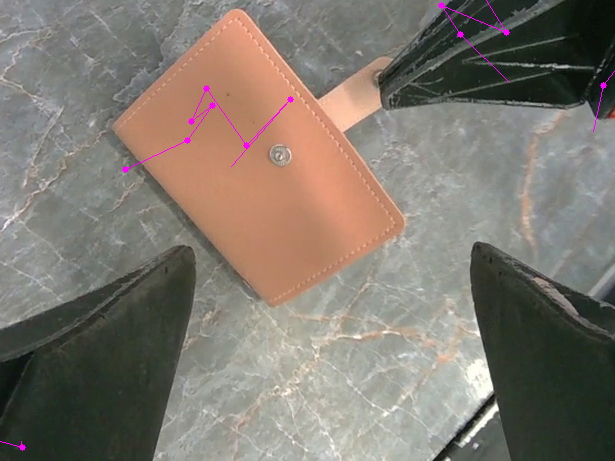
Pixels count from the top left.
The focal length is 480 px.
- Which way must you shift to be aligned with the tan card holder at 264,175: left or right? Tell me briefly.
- Looks like left.
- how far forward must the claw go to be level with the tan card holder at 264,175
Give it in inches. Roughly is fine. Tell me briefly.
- 2 inches.
